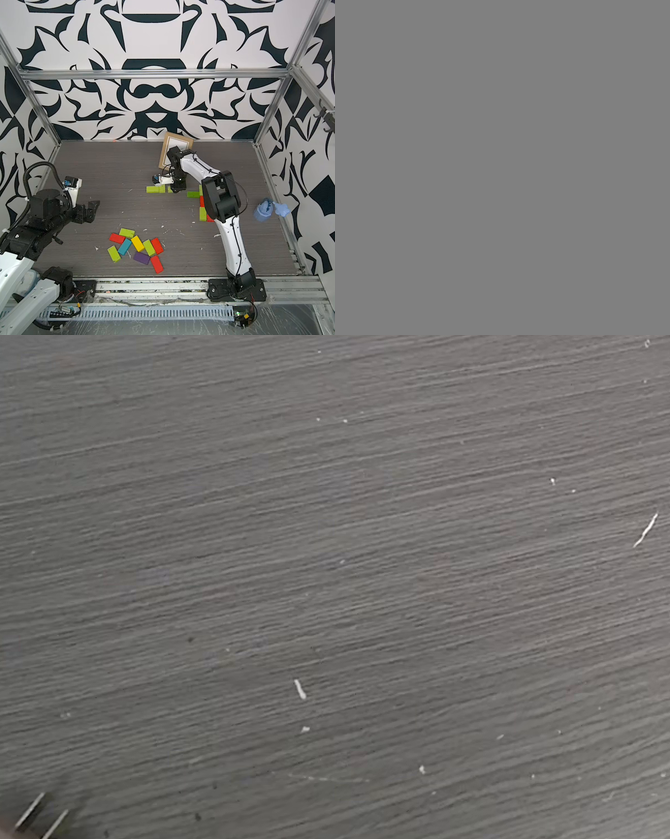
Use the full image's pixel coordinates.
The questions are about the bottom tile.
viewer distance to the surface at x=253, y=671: 34.4 cm.
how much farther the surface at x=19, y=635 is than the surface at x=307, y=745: 5.6 cm.
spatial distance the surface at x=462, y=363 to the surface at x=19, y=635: 25.8 cm.
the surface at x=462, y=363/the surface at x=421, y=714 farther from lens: The surface at x=462, y=363.
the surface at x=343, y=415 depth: 39.9 cm.
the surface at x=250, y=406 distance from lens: 41.5 cm.
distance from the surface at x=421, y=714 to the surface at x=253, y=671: 8.1 cm.
